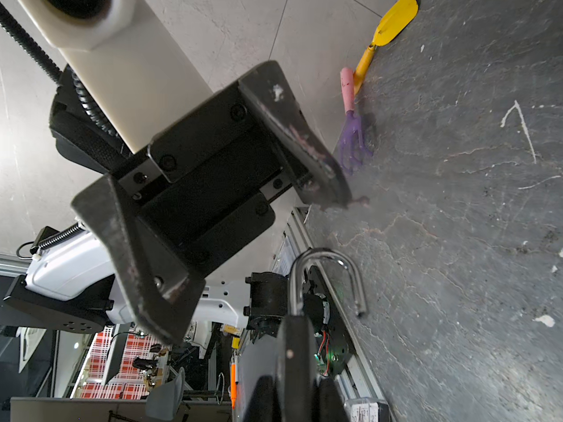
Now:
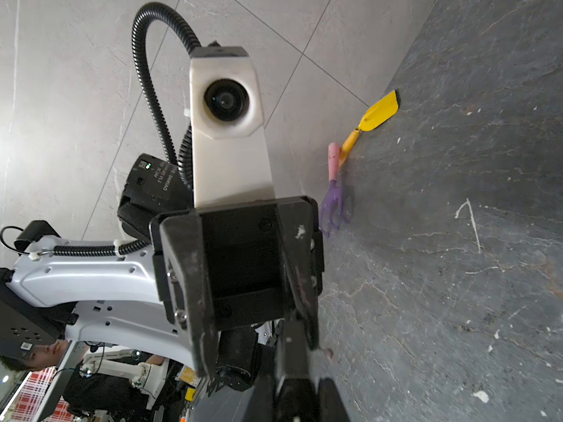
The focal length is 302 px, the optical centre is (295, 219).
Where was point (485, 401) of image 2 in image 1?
[550, 325]
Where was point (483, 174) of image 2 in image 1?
[535, 67]
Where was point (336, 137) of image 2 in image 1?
[347, 61]
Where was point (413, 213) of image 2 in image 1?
[447, 132]
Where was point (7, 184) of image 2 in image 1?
[21, 172]
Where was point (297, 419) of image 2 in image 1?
on the gripper
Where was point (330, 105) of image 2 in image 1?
[336, 23]
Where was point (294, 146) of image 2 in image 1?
[302, 80]
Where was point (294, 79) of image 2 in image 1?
out of view
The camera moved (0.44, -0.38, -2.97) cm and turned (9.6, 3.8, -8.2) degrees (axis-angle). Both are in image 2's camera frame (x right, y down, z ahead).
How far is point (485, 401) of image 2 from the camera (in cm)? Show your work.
Same point in image 1: (550, 325)
Lens distortion: small, but non-square pixels can throw off triangulation
Depth: about 25.8 cm
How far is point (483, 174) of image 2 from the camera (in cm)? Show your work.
Same point in image 1: (535, 67)
Lens distortion: small, but non-square pixels can throw off triangulation
Depth: about 35.1 cm
